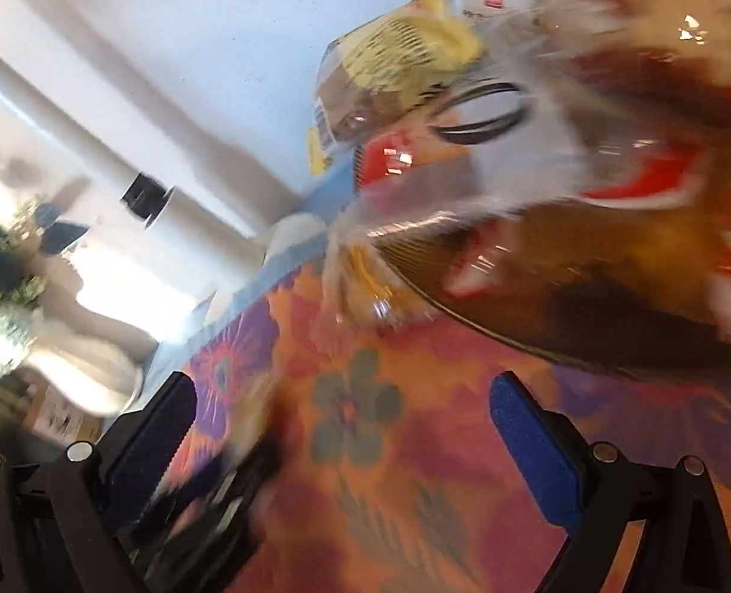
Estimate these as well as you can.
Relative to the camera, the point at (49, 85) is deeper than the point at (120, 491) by fourteen centimetres.
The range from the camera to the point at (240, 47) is twenty-five centimetres.
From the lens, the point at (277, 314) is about twenty-four centimetres away.
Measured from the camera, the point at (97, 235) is thirty-one centimetres away.
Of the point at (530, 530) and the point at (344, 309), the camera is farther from the point at (344, 309).
